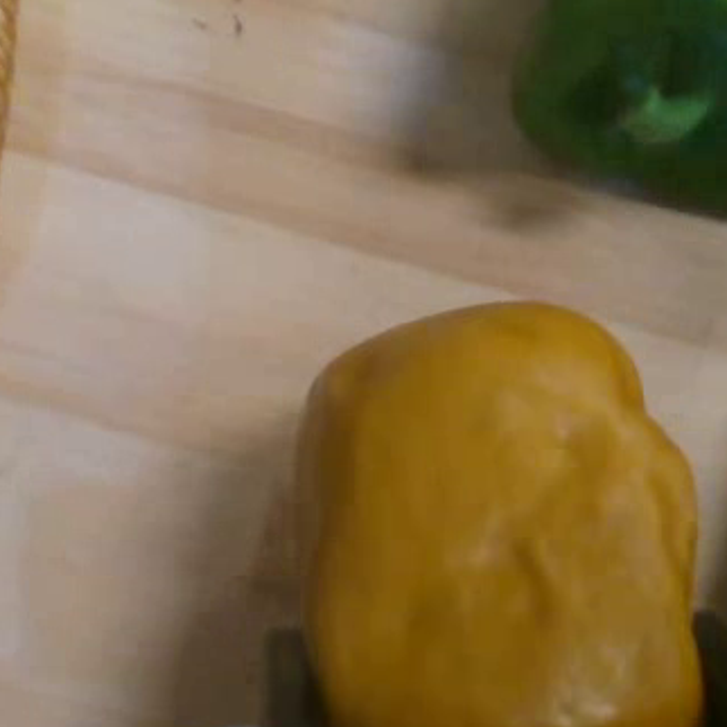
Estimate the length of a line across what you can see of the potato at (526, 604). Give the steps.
True span ≈ 4.5 cm
Edge pixels: (303, 611), (691, 600)
Span in the image = √((691 - 303)² + (611 - 600)²) = 388 px
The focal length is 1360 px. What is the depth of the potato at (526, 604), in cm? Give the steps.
Depth = focal length · true span / span in the image = 1360 · 4.5 / 388 = 15.8 cm
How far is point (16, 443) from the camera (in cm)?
24.6
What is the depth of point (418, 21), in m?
0.275
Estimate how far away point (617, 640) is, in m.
0.154
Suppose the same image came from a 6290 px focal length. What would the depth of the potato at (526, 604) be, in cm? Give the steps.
Depth = focal length · true span / span in the image = 6290 · 4.5 / 388 = 73.0 cm
